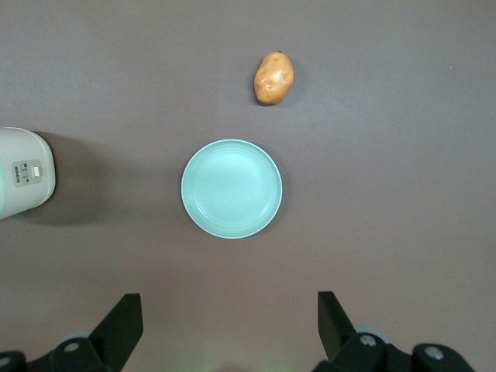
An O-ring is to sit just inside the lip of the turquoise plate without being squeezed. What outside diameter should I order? 18.3 cm.
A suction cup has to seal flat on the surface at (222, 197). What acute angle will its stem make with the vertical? 1 deg.
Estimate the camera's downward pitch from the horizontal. 80 deg.
